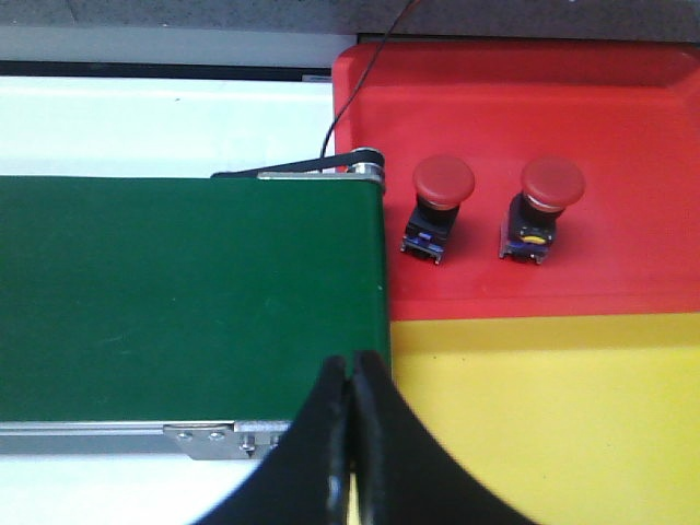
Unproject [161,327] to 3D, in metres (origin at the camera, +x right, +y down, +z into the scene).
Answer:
(-0.097, 0.040, 0.282)

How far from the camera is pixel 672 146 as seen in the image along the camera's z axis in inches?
17.64

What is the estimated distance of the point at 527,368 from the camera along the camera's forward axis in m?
0.344

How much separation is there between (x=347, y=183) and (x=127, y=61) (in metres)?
0.266

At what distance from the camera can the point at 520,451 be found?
0.319 meters

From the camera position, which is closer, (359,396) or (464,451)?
(359,396)

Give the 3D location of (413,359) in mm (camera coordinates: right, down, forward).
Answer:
(43, 70, 346)

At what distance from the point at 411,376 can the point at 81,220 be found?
0.717 feet

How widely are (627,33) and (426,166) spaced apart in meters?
0.231

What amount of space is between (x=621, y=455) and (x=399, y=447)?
0.987ft

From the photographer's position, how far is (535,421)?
1.074 feet

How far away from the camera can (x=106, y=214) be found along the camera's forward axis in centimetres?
31.5

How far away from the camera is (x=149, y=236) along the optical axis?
12.17 inches

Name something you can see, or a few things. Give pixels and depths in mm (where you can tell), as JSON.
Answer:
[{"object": "black cable", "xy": [350, 98]}, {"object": "red tray", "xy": [623, 109], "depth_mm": 469}, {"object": "yellow tray", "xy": [547, 416], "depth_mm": 329}]

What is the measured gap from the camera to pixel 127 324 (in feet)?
0.925

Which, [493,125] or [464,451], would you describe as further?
[493,125]

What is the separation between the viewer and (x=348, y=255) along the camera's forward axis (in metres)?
0.307

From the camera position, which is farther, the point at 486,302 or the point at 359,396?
the point at 486,302
